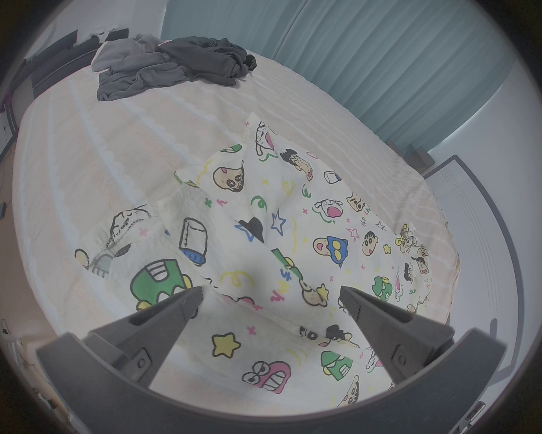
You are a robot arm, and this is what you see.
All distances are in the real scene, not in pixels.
Query: what is distance between the point at (393, 283) and the point at (240, 84)
Result: 58 cm
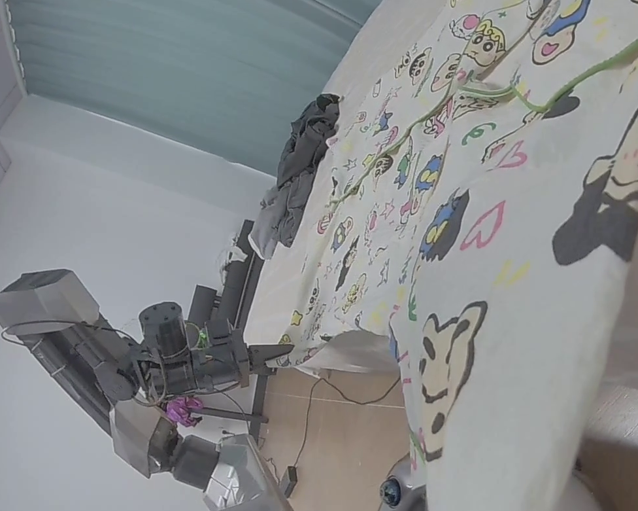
Query: what is distance between the point at (346, 265) and the point at (272, 390)
Result: 247 cm
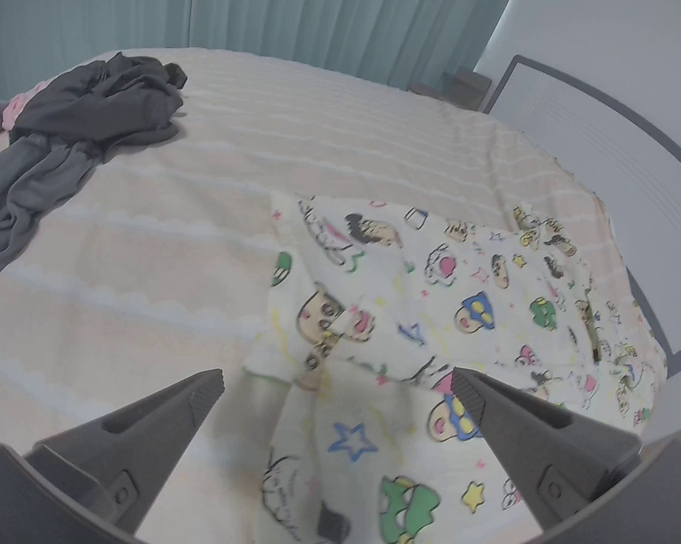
Query: what is distance between the point at (457, 76) and the point at (372, 395)
Result: 177 cm
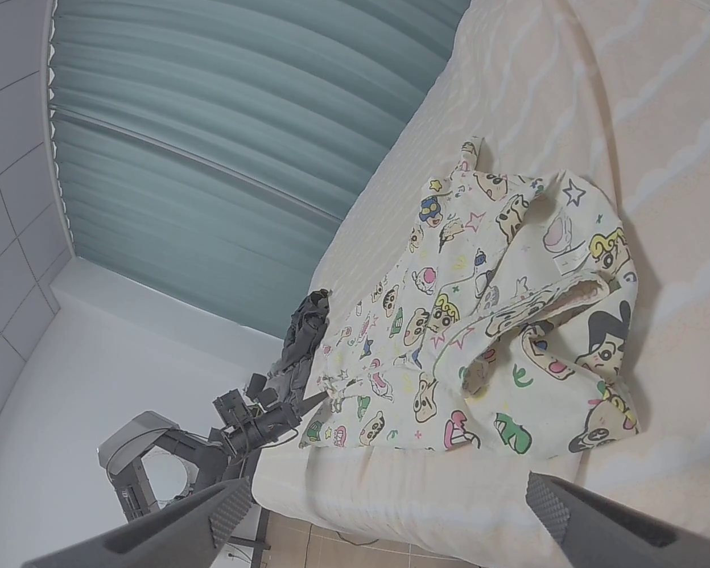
Query: what is distance between the point at (356, 206) and the point at (353, 83)
Result: 68 cm
